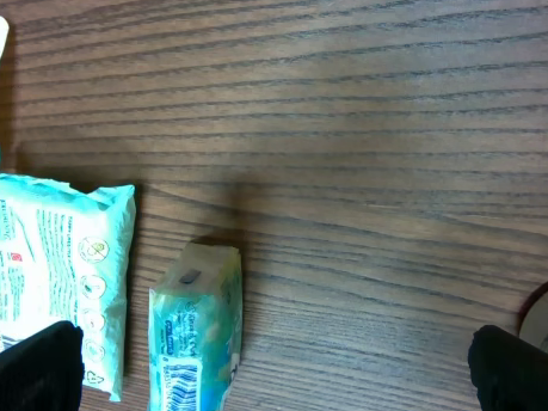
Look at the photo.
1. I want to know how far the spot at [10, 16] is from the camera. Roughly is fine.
7 inches
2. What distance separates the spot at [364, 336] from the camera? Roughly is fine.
7 inches
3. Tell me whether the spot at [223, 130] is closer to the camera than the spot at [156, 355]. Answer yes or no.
no
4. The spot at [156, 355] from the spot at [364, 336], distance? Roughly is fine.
4 inches
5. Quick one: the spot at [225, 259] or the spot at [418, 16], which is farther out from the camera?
the spot at [225, 259]
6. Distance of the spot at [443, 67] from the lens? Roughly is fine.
6 inches
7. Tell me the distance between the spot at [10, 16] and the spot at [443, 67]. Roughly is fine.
8 inches
